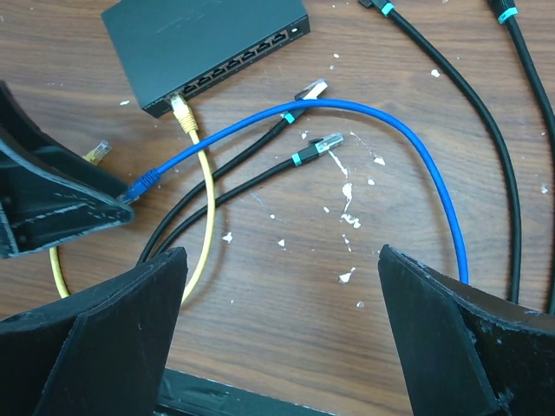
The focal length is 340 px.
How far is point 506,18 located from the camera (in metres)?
0.258

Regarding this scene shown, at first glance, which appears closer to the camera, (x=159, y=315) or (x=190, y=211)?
(x=159, y=315)

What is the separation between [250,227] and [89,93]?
0.206 m

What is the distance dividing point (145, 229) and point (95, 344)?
0.240m

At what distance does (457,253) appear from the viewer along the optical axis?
249 millimetres

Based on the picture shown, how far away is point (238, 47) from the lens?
27.5 cm

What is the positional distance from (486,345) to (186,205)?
0.868 ft

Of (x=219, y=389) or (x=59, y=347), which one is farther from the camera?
(x=219, y=389)

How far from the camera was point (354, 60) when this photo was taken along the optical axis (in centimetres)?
28.3

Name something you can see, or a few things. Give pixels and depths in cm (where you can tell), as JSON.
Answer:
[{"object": "blue cable", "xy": [381, 117]}, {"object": "yellow plug", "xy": [180, 107], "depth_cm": 28.8}]

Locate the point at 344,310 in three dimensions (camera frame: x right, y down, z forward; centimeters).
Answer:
(4.8, 7.8, 27.2)

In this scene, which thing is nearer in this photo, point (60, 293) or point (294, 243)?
point (294, 243)

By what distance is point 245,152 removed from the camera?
287mm

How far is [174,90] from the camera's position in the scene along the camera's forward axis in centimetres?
28.3

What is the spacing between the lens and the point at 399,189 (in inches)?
10.65

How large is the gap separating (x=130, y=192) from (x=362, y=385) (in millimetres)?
244

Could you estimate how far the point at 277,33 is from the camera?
0.273m

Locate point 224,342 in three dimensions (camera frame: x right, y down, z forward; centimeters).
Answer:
(-5.1, 10.9, 28.7)
